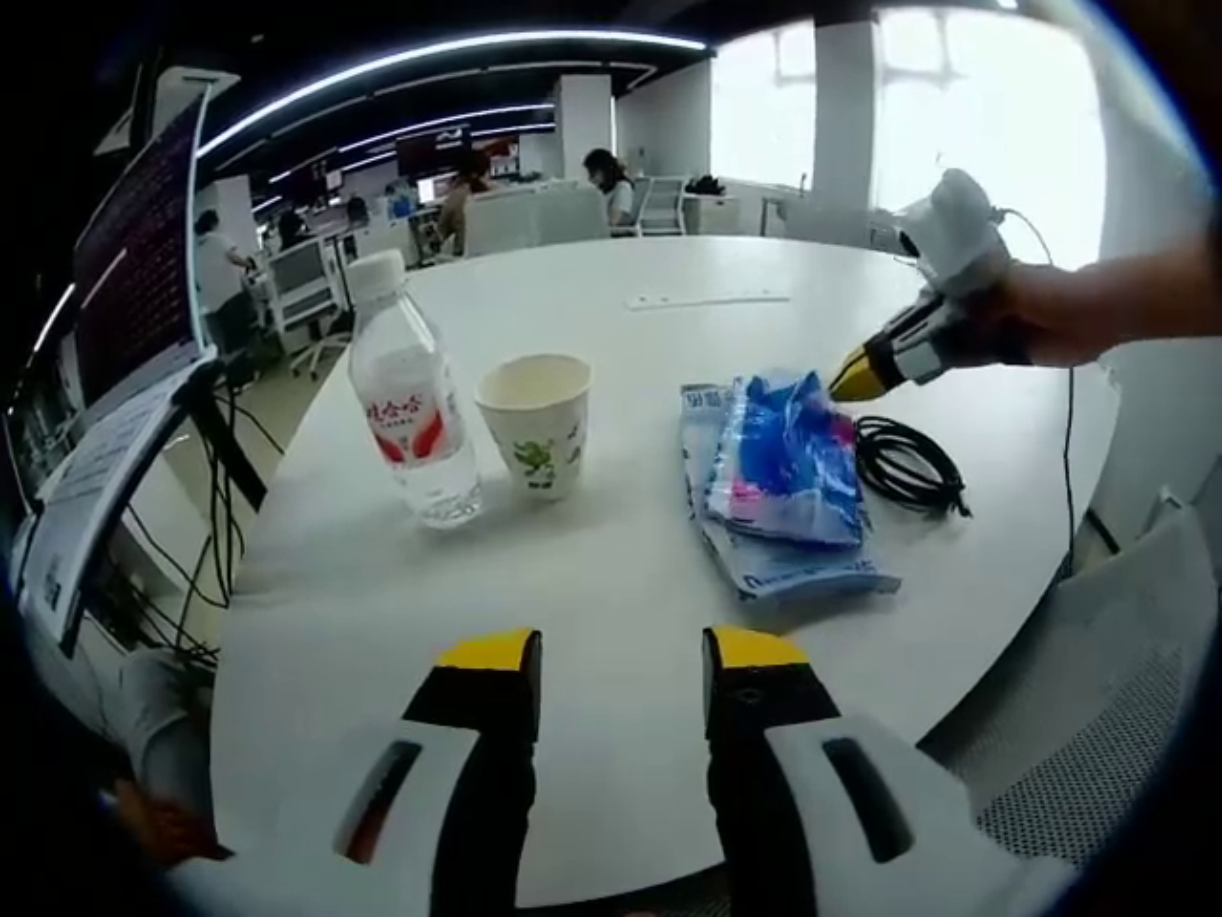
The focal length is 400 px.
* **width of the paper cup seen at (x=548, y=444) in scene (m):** 0.059
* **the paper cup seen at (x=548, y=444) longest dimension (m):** 0.091
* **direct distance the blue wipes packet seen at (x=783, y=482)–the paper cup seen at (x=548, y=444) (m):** 0.149
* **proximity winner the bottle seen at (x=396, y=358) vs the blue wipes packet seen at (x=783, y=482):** bottle
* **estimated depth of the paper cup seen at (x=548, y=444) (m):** 0.238
